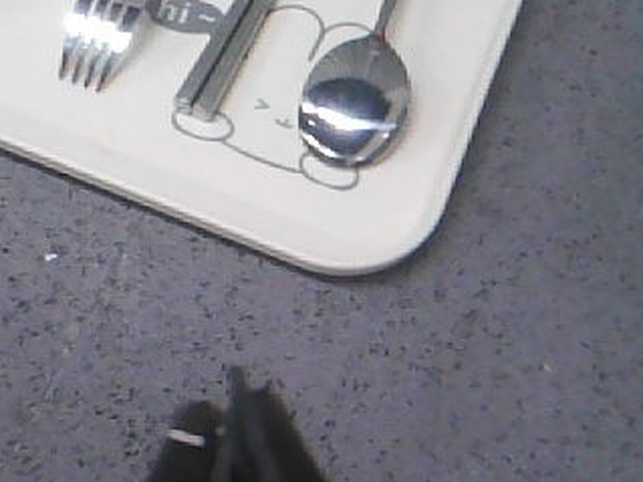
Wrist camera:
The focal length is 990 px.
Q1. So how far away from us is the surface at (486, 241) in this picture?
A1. 33.0 centimeters

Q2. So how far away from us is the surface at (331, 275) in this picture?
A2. 31.7 centimeters

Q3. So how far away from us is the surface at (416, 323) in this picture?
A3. 31.3 centimeters

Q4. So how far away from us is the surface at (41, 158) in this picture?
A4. 31.6 centimeters

